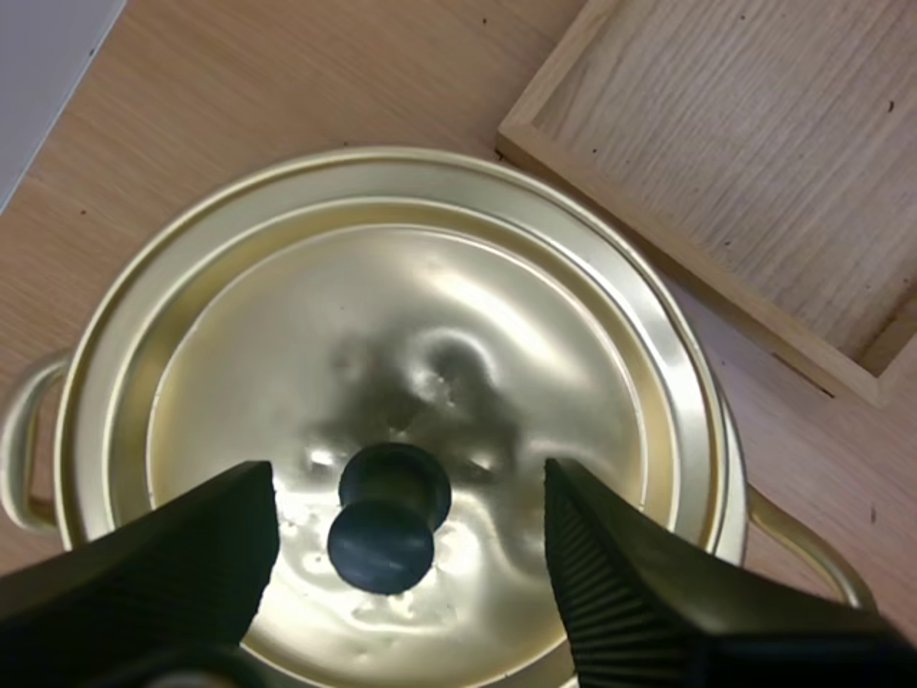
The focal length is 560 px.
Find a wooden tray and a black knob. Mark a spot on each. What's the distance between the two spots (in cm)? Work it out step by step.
Wooden tray: pixel (740, 132), depth ~ 19.6 cm
Black knob: pixel (393, 490), depth ~ 12.3 cm
Difference across the image ~ 15.5 cm
Depth difference = 19.6 - 12.3 = 7.3 cm
Distance = sqrt(difference across the image**2 + depth difference**2) = sqrt(15.5**2 + 7.3**2) = 17.1 cm
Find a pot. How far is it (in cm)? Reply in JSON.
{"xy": [351, 300], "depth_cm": 14.0}
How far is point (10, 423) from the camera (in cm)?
13.2
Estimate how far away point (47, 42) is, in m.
0.21
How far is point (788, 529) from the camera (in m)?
0.14
